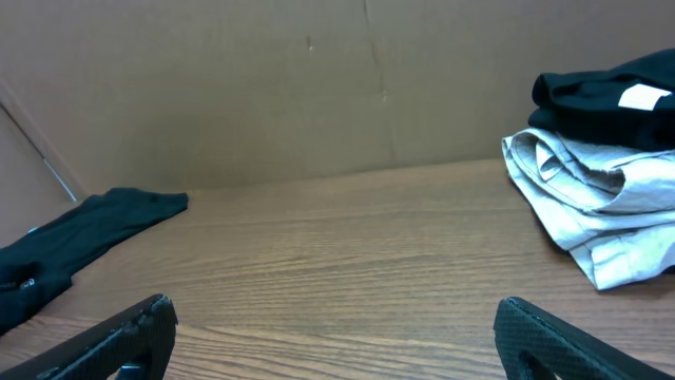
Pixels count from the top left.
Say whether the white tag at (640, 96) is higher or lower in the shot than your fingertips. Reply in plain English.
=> The white tag at (640, 96) is higher in the shot.
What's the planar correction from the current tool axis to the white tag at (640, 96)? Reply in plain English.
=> Approximately 26.7 cm to the right and 2.1 cm up.
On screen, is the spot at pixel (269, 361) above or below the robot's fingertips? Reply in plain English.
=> In the photo, the spot at pixel (269, 361) is below the robot's fingertips.
